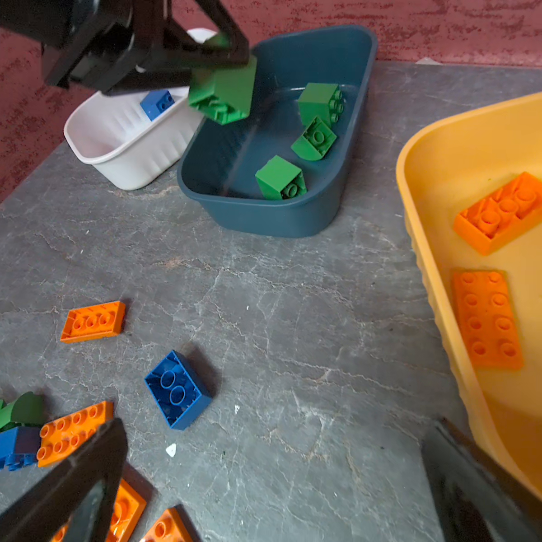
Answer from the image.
1. The yellow tub at (x=424, y=262) within 9.4 cm of the fingers' ends? Answer in JSON.
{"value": false}
2. What horizontal-and-vertical displacement aligns the gripper with the white tub at (x=123, y=164)? Use centimetres. Round it. Answer in JSON. Use signs: + is right and down.
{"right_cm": -17, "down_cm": -2}
3. how much further forward from the jaw tips to the white tub at (x=123, y=164)
Use centimetres. Round it. Answer in JSON.
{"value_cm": 32}
